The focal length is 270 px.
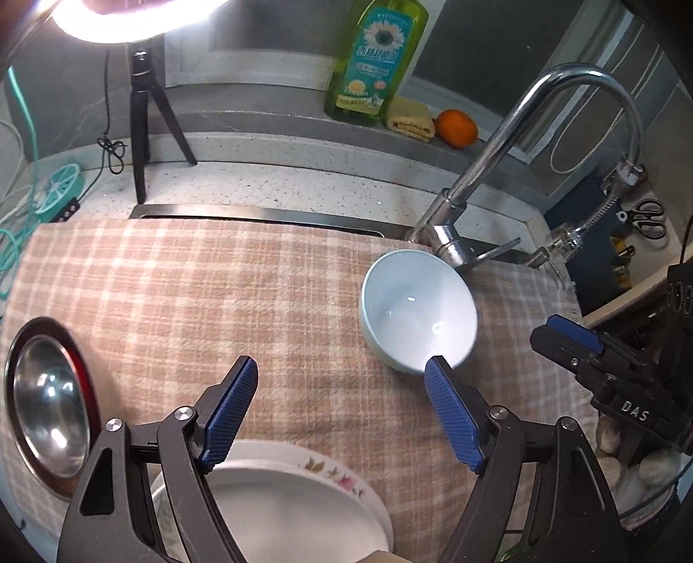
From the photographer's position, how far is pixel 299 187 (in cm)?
36.0

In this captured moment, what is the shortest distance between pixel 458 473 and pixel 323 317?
21.9cm

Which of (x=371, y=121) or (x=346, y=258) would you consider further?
(x=371, y=121)

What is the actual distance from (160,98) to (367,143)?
11.80 inches

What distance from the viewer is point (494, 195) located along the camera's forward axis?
433 mm

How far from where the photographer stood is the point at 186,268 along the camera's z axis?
0.231m

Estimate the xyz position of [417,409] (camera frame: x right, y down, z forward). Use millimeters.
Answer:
(72, 116, 227)

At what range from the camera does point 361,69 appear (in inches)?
9.66

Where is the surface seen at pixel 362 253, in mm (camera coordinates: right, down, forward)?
(23, -37, 289)

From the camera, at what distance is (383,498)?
184 mm

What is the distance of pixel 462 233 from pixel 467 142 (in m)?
0.157

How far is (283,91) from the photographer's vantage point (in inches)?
13.23

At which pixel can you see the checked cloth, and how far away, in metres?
(217, 295), 0.228 metres

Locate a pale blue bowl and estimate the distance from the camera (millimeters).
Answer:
(418, 310), 242 millimeters

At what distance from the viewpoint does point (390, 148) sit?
0.363m

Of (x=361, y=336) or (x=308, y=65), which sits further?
(x=308, y=65)

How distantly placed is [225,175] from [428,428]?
408 millimetres

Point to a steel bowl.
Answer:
(43, 403)

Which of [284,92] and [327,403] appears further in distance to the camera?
[284,92]

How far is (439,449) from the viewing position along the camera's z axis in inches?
8.49
